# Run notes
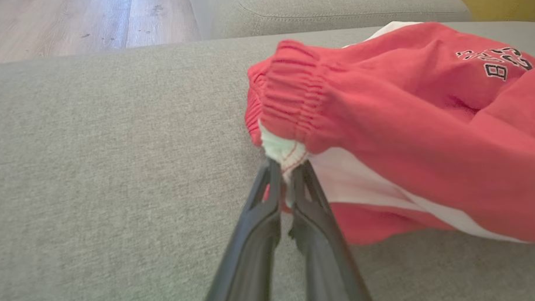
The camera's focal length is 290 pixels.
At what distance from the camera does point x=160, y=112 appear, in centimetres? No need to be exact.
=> about 20 centimeters
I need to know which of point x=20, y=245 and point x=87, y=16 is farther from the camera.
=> point x=87, y=16
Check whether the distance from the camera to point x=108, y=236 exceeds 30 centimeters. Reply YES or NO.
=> NO
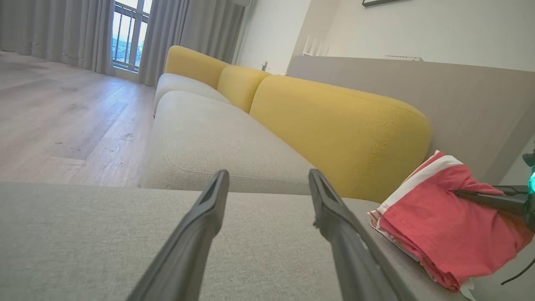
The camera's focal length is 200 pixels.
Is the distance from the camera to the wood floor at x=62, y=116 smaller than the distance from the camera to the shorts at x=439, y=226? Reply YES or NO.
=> NO
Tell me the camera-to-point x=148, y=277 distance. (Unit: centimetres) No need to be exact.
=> about 6 centimeters
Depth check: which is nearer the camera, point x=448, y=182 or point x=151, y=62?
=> point x=448, y=182
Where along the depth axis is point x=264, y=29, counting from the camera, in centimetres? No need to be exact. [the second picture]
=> about 238 centimeters
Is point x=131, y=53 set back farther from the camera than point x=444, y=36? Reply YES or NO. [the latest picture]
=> YES
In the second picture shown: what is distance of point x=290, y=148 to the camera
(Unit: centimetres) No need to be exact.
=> about 89 centimeters
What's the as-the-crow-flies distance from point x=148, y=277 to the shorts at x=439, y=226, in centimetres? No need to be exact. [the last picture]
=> about 38 centimeters
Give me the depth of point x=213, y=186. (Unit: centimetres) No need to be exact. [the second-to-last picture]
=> about 16 centimeters
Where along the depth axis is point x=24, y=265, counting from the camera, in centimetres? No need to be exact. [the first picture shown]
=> about 13 centimeters
